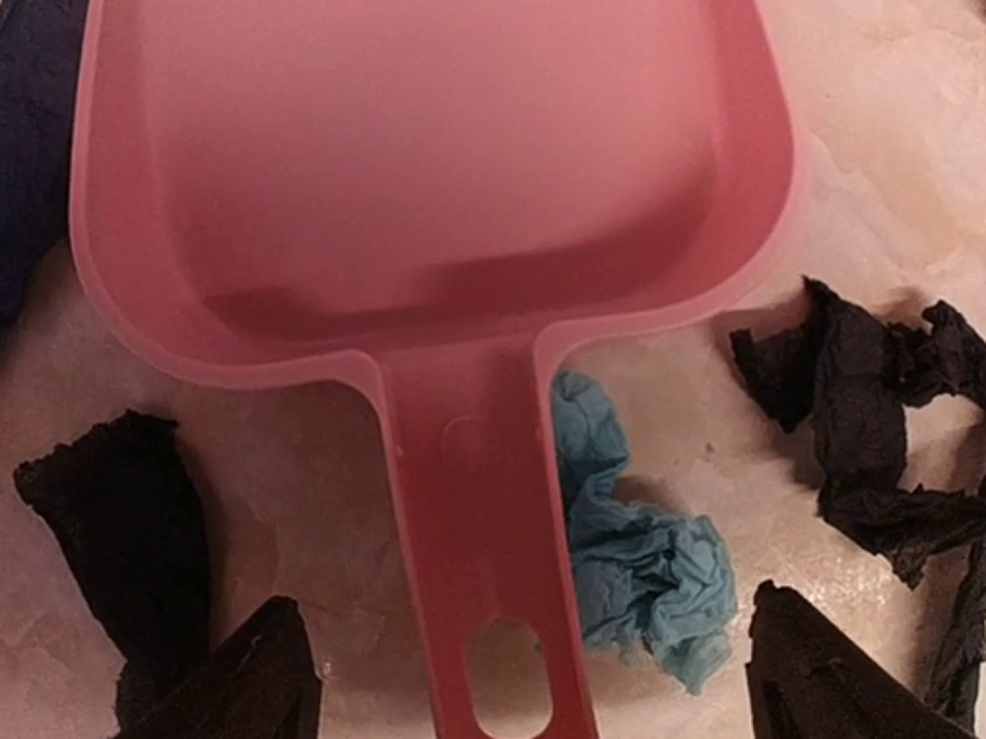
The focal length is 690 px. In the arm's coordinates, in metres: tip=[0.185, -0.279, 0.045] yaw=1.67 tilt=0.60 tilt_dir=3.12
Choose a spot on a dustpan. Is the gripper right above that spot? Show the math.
Dustpan: pixel (433, 121)
Going straight down, the gripper lands at: (529, 616)
Error right in the image ≈ -0.016 m
Error up in the image ≈ 0.094 m
Image right, in the arm's axes = (cos(yaw), sin(yaw)) = (cos(1.67), sin(1.67)) = (-0.099, 0.995)
Image up, in the arm's axes = (-sin(yaw), cos(yaw)) = (-0.995, -0.099)
Move = error right × image right + error up × image up = -0.016 × (-0.099, 0.995) + 0.094 × (-0.995, -0.099) = (-0.092, -0.025) m
Goal = tip + move = (0.185, -0.279) + (-0.092, -0.025) = (0.093, -0.304) m
Length of the move = √((-0.092)² + (-0.025)²) = 0.095 m
Lined up (within 0.02 m)? 0.095 ≥ 0.02, so no
